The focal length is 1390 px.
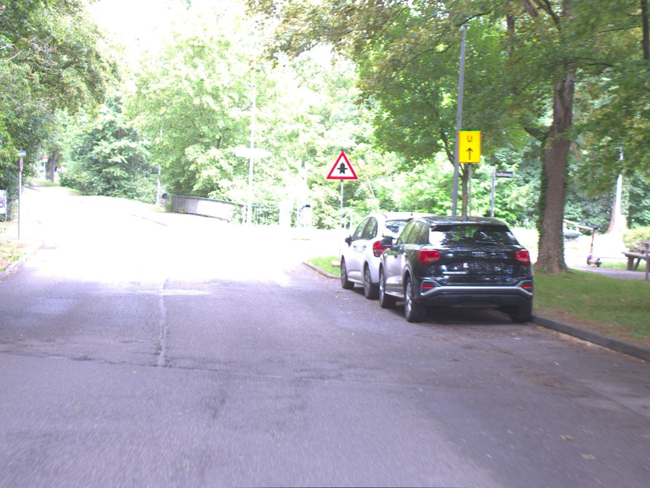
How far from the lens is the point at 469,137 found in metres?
32.6

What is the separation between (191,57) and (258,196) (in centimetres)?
1502

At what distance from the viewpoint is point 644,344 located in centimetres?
1598

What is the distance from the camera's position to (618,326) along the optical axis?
18965mm

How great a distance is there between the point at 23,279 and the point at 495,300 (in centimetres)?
1316

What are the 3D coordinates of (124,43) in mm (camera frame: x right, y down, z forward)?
(-7500, -7445, 52086)

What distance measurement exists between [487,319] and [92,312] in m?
5.98

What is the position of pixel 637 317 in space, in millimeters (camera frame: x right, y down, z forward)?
(4555, 1063, 20248)

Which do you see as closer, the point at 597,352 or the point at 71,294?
the point at 597,352

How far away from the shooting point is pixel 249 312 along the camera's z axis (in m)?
21.4

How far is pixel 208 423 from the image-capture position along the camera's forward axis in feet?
34.3

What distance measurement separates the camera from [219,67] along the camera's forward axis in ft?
244

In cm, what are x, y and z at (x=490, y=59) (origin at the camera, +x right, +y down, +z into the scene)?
(474, -525, 3983)

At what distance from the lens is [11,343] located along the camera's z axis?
1648 cm

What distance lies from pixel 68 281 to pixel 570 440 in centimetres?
1982

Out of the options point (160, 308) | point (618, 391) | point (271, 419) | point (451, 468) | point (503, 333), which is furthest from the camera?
point (160, 308)

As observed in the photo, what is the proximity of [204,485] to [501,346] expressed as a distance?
916 centimetres

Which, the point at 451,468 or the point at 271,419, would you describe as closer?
the point at 451,468

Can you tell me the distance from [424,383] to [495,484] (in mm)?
4948

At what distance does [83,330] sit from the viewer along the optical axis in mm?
18294

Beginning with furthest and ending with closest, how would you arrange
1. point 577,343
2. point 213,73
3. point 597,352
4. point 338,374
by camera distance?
1. point 213,73
2. point 577,343
3. point 597,352
4. point 338,374

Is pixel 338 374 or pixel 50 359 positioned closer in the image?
pixel 338 374

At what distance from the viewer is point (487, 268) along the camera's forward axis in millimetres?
19283
